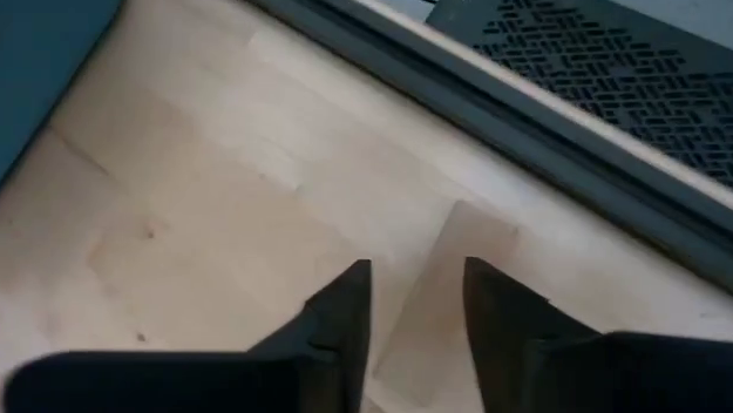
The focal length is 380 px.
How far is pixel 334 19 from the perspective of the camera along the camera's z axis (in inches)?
6.14

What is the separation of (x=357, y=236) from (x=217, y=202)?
7.1 centimetres

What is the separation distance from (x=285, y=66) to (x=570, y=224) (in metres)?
0.139

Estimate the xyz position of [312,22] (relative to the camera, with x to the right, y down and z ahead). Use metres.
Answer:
(-0.023, -0.079, 0.164)

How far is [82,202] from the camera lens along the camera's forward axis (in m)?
0.204

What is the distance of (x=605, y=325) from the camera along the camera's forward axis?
13.3 cm

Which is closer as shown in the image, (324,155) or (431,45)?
(431,45)

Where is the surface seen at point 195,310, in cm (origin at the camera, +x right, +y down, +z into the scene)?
(-8.1, 4.9, 18.0)

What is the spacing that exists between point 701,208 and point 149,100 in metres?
0.237

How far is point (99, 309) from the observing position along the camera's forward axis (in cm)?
19.6

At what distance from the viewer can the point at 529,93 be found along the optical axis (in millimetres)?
130

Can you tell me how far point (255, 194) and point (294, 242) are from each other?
3.0 centimetres

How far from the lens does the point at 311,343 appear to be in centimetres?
6.5

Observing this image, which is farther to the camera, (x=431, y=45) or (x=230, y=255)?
(x=230, y=255)

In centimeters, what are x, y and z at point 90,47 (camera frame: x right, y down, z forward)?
(-15.1, -8.7, 20.8)

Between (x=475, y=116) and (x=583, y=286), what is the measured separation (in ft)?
0.241

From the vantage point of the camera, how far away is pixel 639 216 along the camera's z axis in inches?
4.87

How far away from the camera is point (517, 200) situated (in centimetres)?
14.4

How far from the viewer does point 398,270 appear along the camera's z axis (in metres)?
0.155

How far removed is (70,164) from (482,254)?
8.65 inches

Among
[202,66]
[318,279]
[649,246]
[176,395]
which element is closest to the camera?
[176,395]

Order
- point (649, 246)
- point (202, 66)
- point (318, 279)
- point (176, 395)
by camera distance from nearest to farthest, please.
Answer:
1. point (176, 395)
2. point (649, 246)
3. point (318, 279)
4. point (202, 66)
